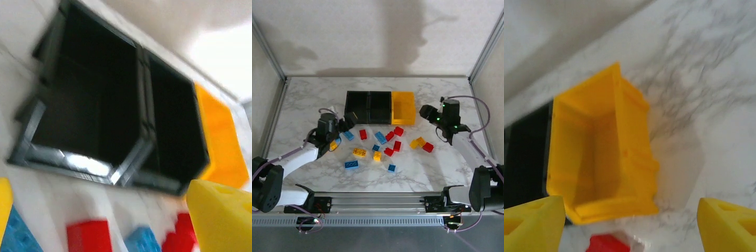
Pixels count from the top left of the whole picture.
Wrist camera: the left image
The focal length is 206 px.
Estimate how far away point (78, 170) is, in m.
0.20
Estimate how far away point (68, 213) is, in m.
0.22
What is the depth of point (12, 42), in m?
0.25
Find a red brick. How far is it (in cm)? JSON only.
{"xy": [88, 236], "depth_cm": 18.8}
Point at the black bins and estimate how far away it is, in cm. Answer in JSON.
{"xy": [88, 115], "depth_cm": 27.7}
